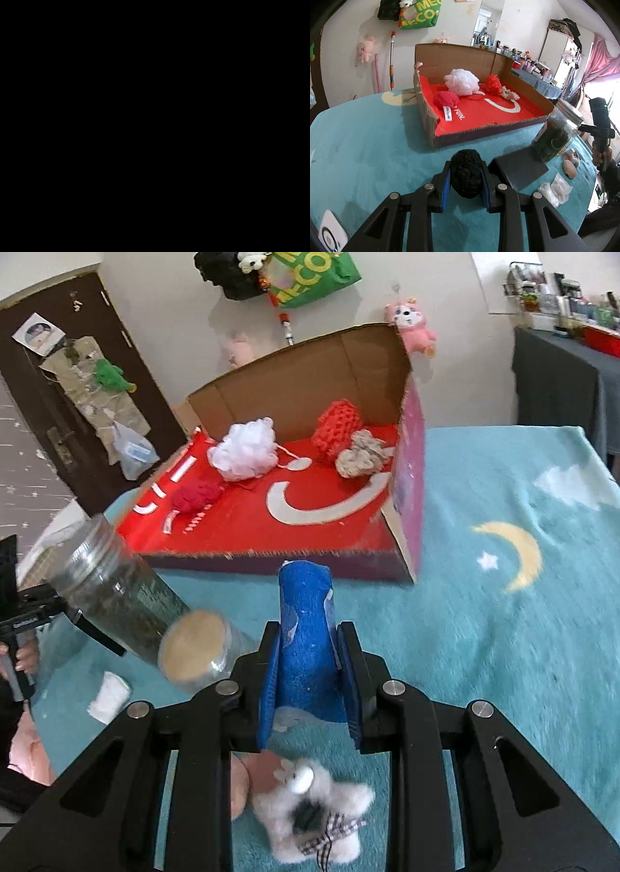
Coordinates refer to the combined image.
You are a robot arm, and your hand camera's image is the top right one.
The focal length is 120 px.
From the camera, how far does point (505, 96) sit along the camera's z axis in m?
0.370

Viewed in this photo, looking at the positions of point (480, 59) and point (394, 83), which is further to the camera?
point (394, 83)

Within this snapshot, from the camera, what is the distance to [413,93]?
0.995 ft

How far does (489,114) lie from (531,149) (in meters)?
0.169

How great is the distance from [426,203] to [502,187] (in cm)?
5.3

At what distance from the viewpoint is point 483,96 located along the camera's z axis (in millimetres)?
353

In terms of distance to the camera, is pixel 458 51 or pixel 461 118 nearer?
pixel 461 118

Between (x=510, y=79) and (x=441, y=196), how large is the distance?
0.481 m

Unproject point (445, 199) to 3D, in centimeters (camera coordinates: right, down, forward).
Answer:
(-1.4, 4.5, 7.4)

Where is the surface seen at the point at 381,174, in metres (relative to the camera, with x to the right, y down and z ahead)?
(-0.118, 0.057, 0.132)

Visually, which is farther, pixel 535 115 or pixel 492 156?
pixel 535 115

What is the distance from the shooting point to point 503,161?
0.362ft

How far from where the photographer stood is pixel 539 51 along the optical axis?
4.453ft

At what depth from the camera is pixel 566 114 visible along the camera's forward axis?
0.128 m

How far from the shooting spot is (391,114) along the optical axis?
22.5 cm

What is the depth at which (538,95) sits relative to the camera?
329 millimetres

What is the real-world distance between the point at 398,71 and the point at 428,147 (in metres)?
1.173

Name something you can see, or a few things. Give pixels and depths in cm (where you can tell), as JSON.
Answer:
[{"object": "cardboard box", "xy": [426, 108], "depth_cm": 15.4}, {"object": "black knitted scrubber", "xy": [465, 175], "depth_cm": 9.6}, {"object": "red knitted scrubber", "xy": [446, 99], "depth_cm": 23.8}, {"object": "white mesh bath puff", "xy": [462, 82]}, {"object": "metal lid", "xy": [570, 111]}]
